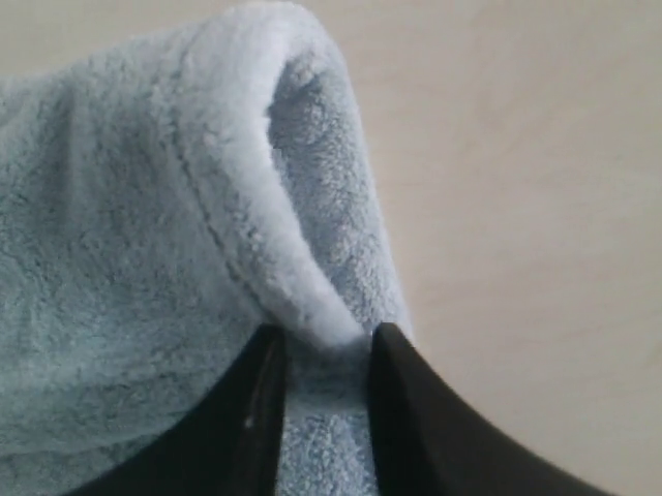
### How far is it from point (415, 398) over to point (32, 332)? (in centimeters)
They're about 11.2 cm apart.

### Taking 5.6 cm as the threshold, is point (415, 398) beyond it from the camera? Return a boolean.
true

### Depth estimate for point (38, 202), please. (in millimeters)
142 mm, roughly.

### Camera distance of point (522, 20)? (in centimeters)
About 13.6 cm from the camera.

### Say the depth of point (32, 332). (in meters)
0.143 m from the camera.

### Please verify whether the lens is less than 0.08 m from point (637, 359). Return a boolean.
false

